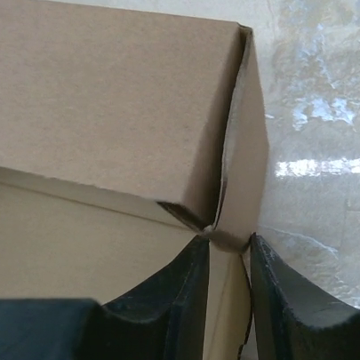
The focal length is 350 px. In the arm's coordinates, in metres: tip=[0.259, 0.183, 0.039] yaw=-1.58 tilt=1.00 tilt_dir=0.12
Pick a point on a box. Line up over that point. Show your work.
Box: pixel (93, 99)
Going straight down, the gripper lands at: (238, 242)
Gap right in the image ≈ -0.021 m
Gap up in the image ≈ 0.038 m
Image right, in the arm's axes = (cos(yaw), sin(yaw)) = (cos(-1.58), sin(-1.58)) = (-0.009, -1.000)
Image up, in the arm's axes = (-sin(yaw), cos(yaw)) = (1.000, -0.009)
Move = gap right · image right + gap up · image up = -0.021 · (-0.009, -1.000) + 0.038 · (1.000, -0.009) = (0.038, 0.021) m
Goal = tip + move = (0.259, 0.183) + (0.038, 0.021) = (0.297, 0.204) m
Distance to move = √(0.038² + 0.021²) = 0.043 m
Lined up already (within 0.02 m)? 0.043 ≥ 0.02, so no
